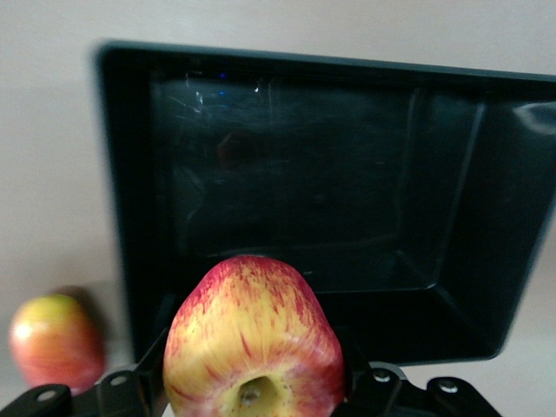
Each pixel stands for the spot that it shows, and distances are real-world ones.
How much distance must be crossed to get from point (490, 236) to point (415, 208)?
7.3cm

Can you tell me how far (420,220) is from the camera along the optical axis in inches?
14.10

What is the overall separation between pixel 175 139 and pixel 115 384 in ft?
0.728

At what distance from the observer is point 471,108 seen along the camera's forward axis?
32.0cm

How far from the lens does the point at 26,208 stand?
298 mm

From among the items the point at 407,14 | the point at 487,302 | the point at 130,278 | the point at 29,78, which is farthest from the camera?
the point at 487,302

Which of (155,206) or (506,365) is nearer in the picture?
(155,206)

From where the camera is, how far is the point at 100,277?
33.3 cm

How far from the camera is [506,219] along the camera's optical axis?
0.989ft

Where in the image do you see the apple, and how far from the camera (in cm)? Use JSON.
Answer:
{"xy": [252, 327], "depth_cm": 11.3}

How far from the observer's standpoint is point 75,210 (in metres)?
0.305

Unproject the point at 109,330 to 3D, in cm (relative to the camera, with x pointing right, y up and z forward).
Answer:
(-18.2, -12.6, 35.6)

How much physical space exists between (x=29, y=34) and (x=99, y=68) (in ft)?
0.432

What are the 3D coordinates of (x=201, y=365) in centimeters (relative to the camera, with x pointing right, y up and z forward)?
(-2.6, -5.0, 10.9)

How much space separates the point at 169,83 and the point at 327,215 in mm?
186

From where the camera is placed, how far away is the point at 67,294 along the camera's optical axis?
333 millimetres

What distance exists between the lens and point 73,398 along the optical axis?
11.1 cm

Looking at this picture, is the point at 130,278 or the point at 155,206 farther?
the point at 155,206
